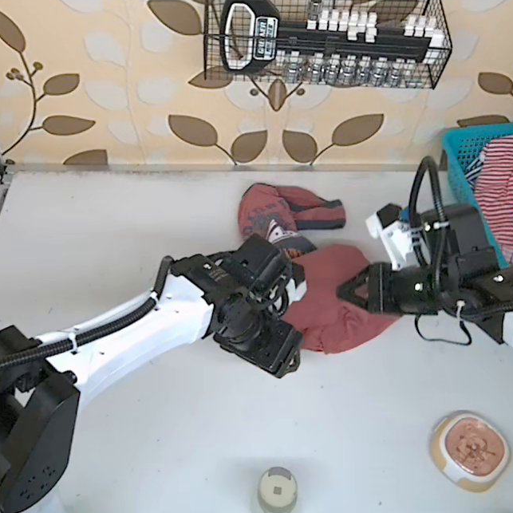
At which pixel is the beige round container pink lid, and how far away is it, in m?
(471, 450), 0.840 m
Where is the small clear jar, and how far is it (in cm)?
(276, 502), 72.5 cm
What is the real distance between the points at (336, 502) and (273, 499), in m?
0.148
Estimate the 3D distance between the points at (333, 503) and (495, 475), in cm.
22.9
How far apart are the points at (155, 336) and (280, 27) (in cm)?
50.1
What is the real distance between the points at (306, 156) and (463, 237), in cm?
62.0
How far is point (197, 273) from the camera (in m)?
0.628
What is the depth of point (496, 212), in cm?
109.6
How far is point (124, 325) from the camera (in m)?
0.534
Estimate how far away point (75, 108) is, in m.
1.146
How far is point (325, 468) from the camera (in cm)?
85.0
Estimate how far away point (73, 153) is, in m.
1.246
